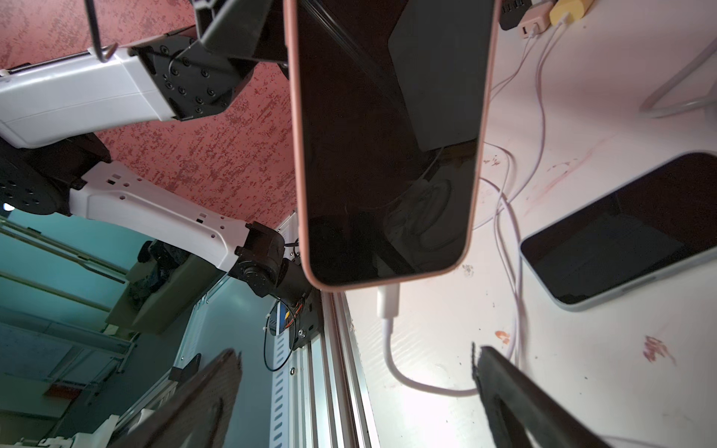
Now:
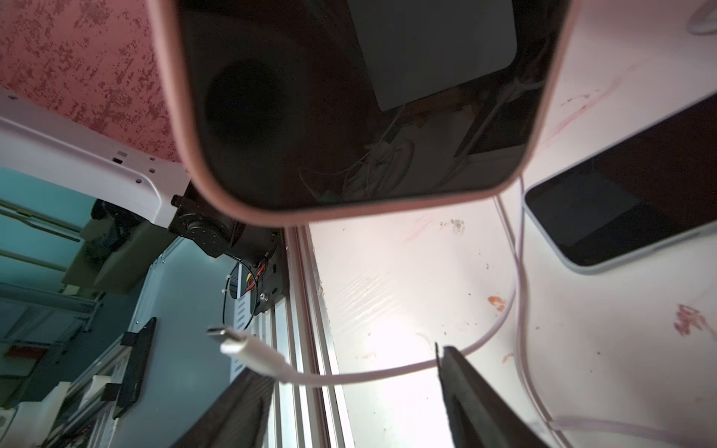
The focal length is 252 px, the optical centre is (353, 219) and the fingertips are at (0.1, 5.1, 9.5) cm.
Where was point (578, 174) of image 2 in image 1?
[561, 228]
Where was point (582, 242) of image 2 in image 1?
[567, 285]
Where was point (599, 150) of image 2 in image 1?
[580, 207]
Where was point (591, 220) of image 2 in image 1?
[573, 266]
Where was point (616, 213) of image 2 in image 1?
[592, 261]
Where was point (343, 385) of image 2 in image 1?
[374, 414]
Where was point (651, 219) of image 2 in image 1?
[618, 264]
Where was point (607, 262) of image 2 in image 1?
[587, 300]
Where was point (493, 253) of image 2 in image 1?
[498, 294]
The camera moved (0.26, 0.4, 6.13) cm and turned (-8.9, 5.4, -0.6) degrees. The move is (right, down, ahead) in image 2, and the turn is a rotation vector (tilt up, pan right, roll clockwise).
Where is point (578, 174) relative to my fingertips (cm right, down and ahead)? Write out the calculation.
Same point in image 1: (561, 228)
Lens distortion: small
Corrected for the turn = (561, 228) rotated by (8.9, -5.4, 0.6) degrees = (525, 191)
Parallax in x = 525 - 578 = -53 px
Pixels from centre = 525 - 353 = 172 px
Depth = (focal length * move right - pixels from centre * move ahead) / parallax = (252 * 0.26 - 172 * 6.13) / (-53) = (65.52 - 1054.36) / (-53) = -988.84 / (-53) = 18.7 cm
Right of the camera: about 16.8 cm
Down from the camera: about -3.1 cm
Offset = (right, down, depth) - fingertips = (16.8, -3.1, 18.7) - (0.1, 5.1, 9.5) = (16.7, -8.2, 9.2) cm
If I closed now, would that point be between the fingertips? no
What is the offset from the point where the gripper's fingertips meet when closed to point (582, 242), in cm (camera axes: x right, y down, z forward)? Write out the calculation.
Same point in image 1: (567, 285)
Lens distortion: small
Corrected for the turn = (567, 285) rotated by (8.9, -5.4, 0.6) degrees = (524, 243)
Parallax in x = 524 - 582 = -58 px
Pixels from centre = 524 - 353 = 171 px
Depth = (focal length * move right - pixels from centre * move ahead) / parallax = (252 * 0.26 - 171 * 6.13) / (-58) = (65.52 - 1048.23) / (-58) = -982.71 / (-58) = 16.9 cm
Right of the camera = (x - centre x) * depth / focal length = (582 - 353) * 16.9 / 252 = 15.4 cm
Down from the camera = (y - centre y) * depth / focal length = (242 - 219) * 16.9 / 252 = 1.5 cm
Offset = (right, down, depth) - fingertips = (15.4, 1.5, 16.9) - (0.1, 5.1, 9.5) = (15.3, -3.6, 7.4) cm
If I closed now, would that point be between the fingertips? no
